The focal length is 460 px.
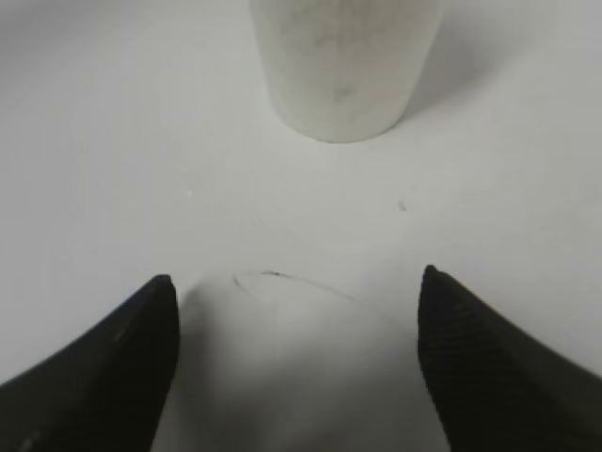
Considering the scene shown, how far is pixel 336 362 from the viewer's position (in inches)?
4.93

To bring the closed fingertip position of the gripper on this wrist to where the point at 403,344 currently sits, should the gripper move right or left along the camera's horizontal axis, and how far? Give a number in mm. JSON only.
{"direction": "right", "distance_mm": 29}

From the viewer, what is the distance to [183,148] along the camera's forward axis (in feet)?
0.548

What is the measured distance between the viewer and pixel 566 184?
0.514ft

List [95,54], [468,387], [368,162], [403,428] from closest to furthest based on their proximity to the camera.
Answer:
[468,387]
[403,428]
[368,162]
[95,54]

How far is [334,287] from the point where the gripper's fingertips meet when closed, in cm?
1.9

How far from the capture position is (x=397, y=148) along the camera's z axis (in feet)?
0.545

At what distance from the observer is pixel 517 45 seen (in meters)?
0.195

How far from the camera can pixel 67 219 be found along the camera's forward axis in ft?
0.495

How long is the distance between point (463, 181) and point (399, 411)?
7.9 centimetres

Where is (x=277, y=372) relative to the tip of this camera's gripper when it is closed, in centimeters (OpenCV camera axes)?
(-0.6, 1.8, 0.3)

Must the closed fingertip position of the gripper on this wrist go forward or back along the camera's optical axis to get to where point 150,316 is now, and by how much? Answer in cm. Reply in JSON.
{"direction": "back", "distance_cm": 2.2}

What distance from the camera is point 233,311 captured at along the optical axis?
0.133 m

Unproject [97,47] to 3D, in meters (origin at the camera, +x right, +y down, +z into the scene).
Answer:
(-0.087, -0.068, 0.197)

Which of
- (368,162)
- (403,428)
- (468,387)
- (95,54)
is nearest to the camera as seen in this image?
(468,387)

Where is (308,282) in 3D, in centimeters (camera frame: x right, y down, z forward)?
(0.2, 2.2, 13.8)

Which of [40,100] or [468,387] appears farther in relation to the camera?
[40,100]

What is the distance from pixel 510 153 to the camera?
0.539 ft

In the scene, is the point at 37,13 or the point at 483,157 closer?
the point at 483,157

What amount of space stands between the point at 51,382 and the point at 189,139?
4.28 inches

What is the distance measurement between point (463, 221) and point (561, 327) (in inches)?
1.58

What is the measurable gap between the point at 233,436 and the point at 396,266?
0.214 feet

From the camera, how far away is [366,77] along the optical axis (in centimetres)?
14.2

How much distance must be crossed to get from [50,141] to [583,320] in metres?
0.184

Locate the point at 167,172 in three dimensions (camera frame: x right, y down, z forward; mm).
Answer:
(-47, -13, 161)

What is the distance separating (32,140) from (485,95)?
17.0 centimetres

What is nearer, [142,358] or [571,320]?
[142,358]
